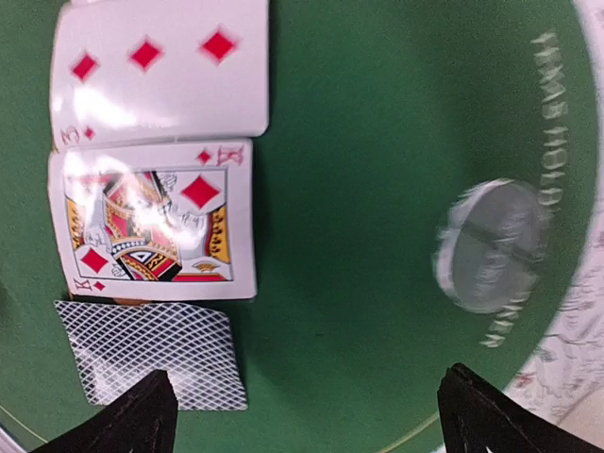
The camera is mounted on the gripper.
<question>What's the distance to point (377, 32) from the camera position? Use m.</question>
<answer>Point (377, 32) sits about 0.10 metres away.</answer>
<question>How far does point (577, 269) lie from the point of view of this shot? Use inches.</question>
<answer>The depth is 6 inches.</answer>
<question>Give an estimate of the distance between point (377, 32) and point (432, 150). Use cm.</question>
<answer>About 5 centimetres apart.</answer>
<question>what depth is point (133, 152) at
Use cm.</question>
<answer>The depth is 10 centimetres.</answer>
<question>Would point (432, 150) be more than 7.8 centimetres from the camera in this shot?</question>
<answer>yes</answer>
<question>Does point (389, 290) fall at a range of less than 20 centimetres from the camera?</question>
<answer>yes</answer>
